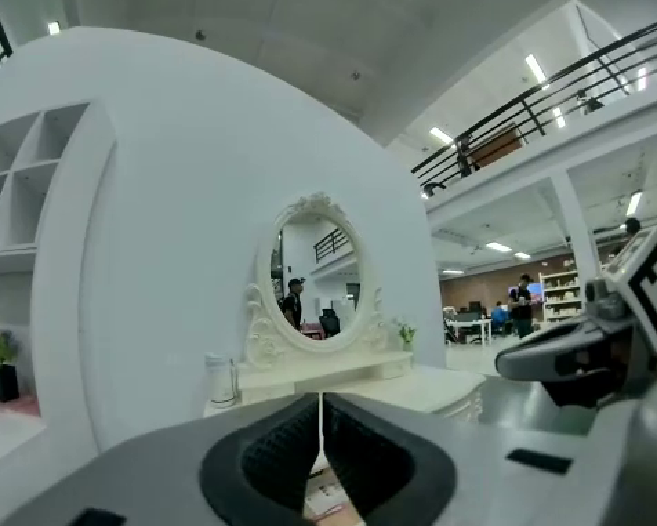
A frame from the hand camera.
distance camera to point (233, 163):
86.2cm
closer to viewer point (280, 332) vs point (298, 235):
point (280, 332)
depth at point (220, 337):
67.1cm
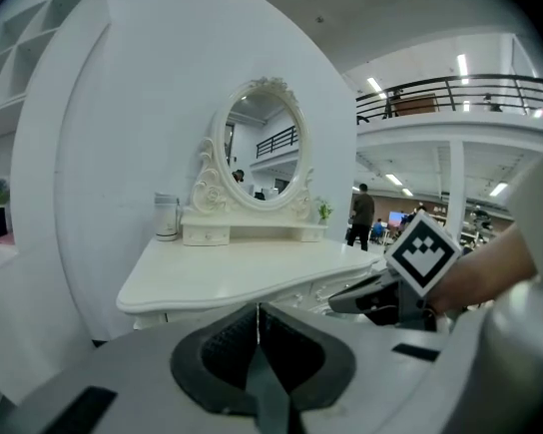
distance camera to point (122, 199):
43.4cm
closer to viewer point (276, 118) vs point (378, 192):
point (276, 118)
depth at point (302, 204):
86.9cm
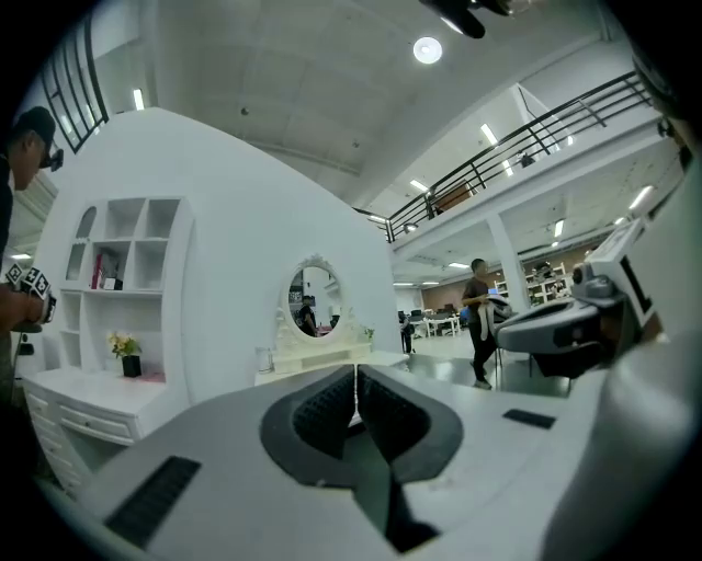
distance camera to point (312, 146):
406.9cm
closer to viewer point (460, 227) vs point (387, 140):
point (460, 227)
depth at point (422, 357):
346.5cm
